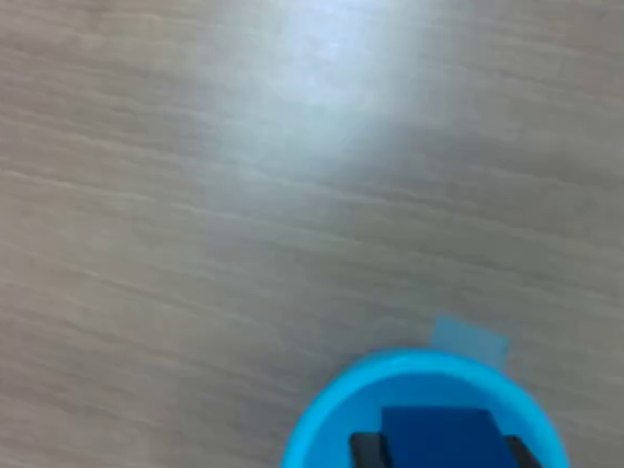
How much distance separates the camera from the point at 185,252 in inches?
12.15

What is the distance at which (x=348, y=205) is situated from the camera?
1.002ft

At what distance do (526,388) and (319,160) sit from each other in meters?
0.138

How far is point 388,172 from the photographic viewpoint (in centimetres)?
30.5

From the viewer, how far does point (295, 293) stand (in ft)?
1.004

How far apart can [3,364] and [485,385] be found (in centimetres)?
21.8

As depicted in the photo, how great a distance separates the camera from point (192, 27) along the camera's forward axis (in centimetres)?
31.0

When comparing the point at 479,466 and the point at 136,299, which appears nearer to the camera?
the point at 479,466

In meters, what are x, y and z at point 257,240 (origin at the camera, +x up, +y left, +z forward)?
(-0.003, 0.025, 0.307)

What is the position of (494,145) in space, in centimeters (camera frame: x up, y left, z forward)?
(4.0, -8.1, 30.3)

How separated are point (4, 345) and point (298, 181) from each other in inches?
6.16

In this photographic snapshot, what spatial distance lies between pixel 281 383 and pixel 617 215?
0.167 meters

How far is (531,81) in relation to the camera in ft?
0.992

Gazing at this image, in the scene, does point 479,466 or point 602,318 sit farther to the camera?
point 602,318

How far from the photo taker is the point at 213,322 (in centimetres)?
30.8

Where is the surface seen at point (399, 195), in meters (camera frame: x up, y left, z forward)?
(0.017, -0.040, 0.304)

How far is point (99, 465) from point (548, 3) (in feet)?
0.954

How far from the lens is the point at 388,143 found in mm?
305

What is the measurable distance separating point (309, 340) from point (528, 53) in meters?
0.161

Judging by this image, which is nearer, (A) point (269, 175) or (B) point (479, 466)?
(B) point (479, 466)

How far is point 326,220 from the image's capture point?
30.6cm
